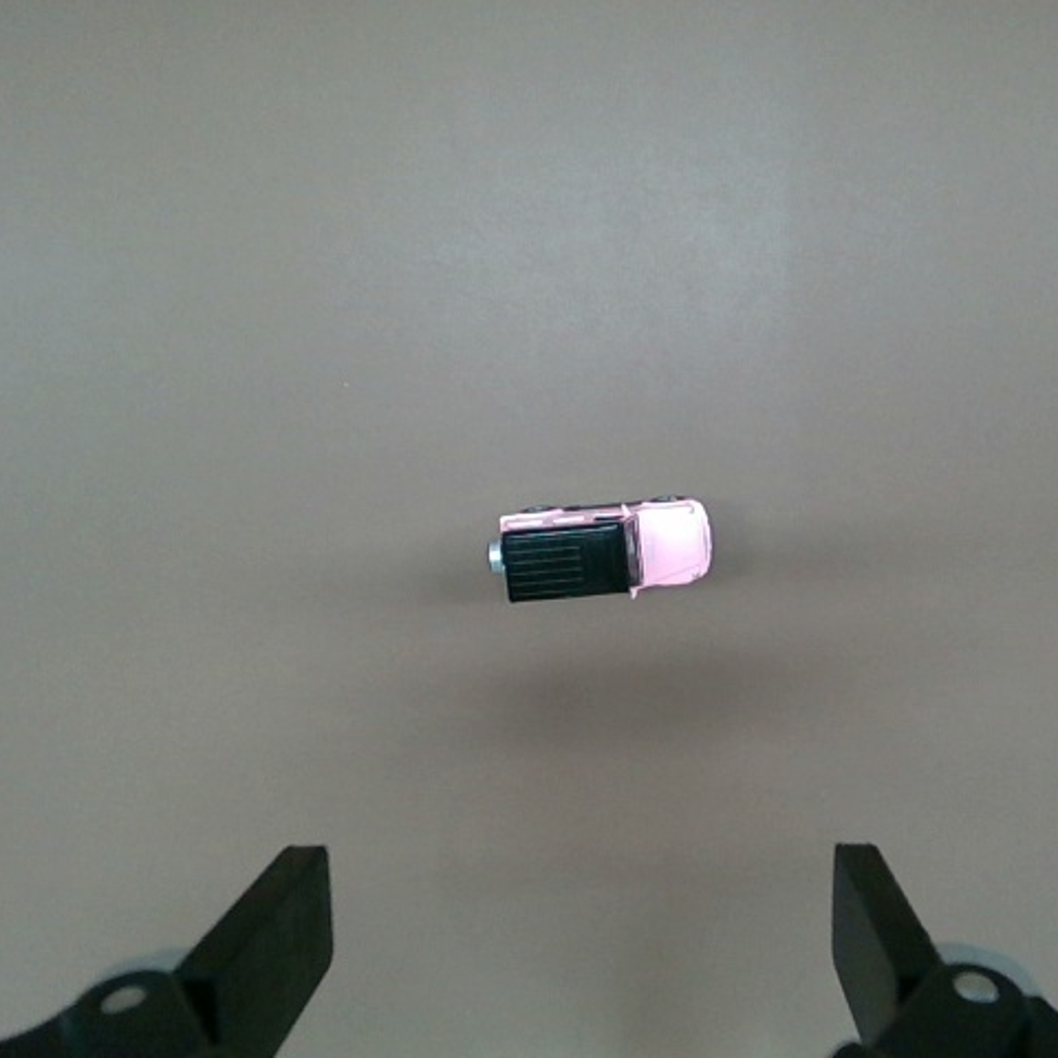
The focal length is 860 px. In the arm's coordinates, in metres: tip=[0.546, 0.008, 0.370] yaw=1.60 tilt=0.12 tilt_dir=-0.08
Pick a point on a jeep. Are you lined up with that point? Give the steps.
Jeep: pixel (600, 552)
Spot straight below the gripper: (627, 524)
Error right in the picture ≈ -0.015 m
Error up in the picture ≈ -0.015 m
Picture right, in the arm's axes = (cos(yaw), sin(yaw)) = (cos(1.60), sin(1.60)) = (-0.029, 1.000)
Picture up, in the arm's axes = (-sin(yaw), cos(yaw)) = (-1.000, -0.029)
Move = error right * picture right + error up * picture up = -0.015 * (-0.029, 1.000) + (-0.015) * (-1.000, -0.029) = (0.015, -0.015) m
Goal = tip + move = (0.546, 0.008) + (0.015, -0.015) = (0.561, -0.007) m
Distance to move = sqrt(0.015^2 + (-0.015)^2) = 0.021 m
Lined up (within 0.02 m)? 0.021 >= 0.02, so no
